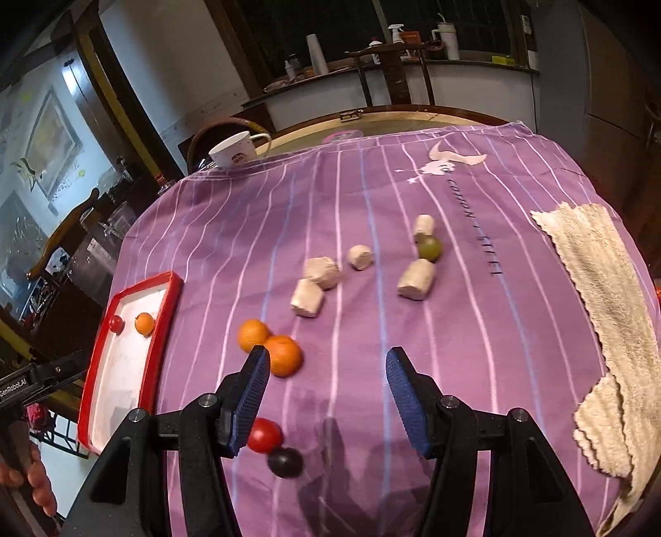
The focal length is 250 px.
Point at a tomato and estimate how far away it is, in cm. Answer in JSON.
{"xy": [265, 437], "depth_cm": 17.0}
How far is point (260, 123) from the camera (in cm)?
138.5
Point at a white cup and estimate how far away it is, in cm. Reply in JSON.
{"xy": [237, 150], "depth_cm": 45.6}
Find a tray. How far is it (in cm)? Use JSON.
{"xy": [124, 364], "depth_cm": 29.3}
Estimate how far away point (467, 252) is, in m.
0.23
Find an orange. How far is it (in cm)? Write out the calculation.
Pixel: (285, 353)
Opposite edges: (279, 335), (289, 375)
Size in the image = sqrt((289 - 279)^2 + (375 - 335)^2) = 41 px
Real size ≈ 3.6 cm
Distance from the camera = focal length * real size / size in the image = 250 * 3.6 / 41 = 22.0 cm
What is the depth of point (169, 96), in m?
1.18
